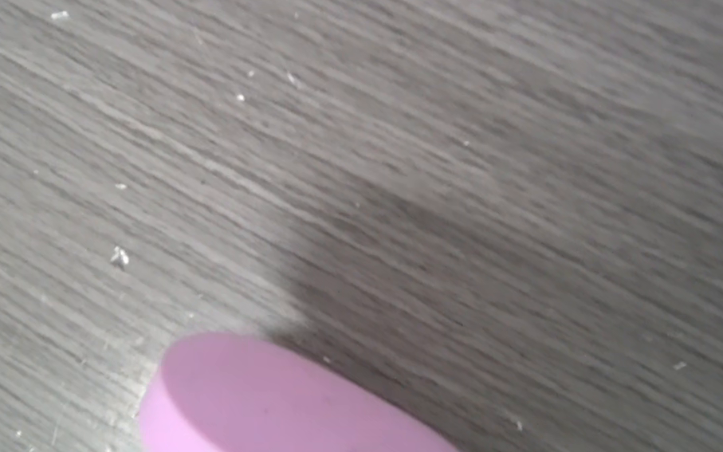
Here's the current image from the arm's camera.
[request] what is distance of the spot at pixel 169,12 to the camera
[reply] 117 mm
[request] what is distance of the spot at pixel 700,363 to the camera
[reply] 106 mm
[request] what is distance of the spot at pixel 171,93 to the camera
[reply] 118 mm
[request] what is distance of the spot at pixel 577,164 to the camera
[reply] 107 mm
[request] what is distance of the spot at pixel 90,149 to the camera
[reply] 122 mm
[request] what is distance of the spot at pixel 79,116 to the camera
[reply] 122 mm
